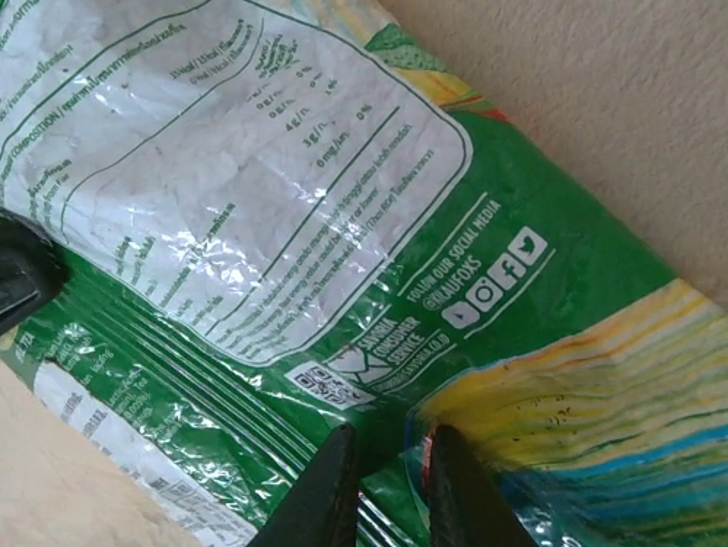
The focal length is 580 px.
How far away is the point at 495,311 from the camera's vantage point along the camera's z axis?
70 millimetres

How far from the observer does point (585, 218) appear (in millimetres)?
70

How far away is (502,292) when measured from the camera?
6.9 centimetres

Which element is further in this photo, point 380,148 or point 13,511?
point 13,511

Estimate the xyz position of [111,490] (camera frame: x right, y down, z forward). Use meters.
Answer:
(-0.097, 0.084, 0.226)

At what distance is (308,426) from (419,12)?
0.221ft

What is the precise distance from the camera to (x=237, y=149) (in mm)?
68

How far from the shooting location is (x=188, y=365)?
9.9 cm

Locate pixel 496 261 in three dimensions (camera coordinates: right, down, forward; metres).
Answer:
(0.016, -0.001, 0.068)

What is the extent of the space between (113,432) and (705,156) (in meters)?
0.109

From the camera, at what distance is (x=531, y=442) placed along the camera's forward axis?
81 millimetres

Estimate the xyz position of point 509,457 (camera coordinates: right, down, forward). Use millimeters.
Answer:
(22, 27, 84)

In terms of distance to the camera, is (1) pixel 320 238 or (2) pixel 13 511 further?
(2) pixel 13 511

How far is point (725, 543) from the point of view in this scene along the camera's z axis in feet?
0.256

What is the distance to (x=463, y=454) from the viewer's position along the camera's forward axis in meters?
0.078

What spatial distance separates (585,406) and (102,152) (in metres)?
0.069

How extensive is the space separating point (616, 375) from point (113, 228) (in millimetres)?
66

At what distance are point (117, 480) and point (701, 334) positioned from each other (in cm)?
21.2

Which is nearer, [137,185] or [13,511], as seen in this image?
[137,185]

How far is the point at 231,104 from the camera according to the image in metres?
0.069

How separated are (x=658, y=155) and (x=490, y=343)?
0.112 feet
